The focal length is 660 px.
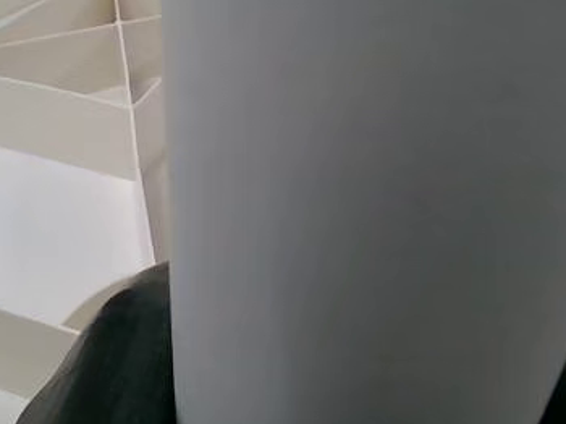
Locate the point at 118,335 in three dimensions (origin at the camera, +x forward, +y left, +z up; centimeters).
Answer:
(6.5, 1.6, -1.2)

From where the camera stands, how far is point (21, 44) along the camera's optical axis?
0.278 m

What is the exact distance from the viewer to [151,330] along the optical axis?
0.216 feet

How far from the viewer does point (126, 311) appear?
0.223 feet

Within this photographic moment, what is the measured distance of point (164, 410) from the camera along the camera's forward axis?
0.060 meters

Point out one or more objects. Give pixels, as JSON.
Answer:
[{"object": "leg", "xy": [393, 154]}]

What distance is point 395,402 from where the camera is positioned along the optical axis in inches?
2.04

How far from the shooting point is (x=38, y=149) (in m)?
0.243

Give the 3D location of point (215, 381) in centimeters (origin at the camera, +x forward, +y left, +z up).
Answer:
(5.5, 0.6, -1.4)

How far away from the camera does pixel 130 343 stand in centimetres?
6.4

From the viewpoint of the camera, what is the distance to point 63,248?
0.653 feet
